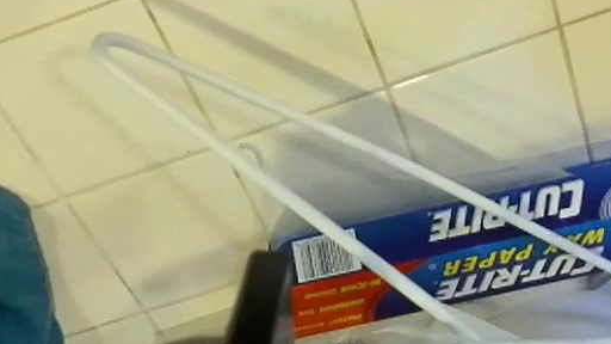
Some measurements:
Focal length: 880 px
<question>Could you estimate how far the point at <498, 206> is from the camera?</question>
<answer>It's about 21.7 inches away.</answer>
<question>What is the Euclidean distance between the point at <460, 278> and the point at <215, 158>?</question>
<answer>Looks like 7.1 inches.</answer>
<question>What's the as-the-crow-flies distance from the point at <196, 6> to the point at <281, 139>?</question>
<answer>Around 4.1 inches, point to point.</answer>
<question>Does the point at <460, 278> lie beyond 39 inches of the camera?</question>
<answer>no</answer>
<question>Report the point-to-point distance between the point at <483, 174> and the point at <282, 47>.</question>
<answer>It comes to 6.5 inches.</answer>
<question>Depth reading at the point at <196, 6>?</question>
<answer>The depth is 20.3 inches.</answer>
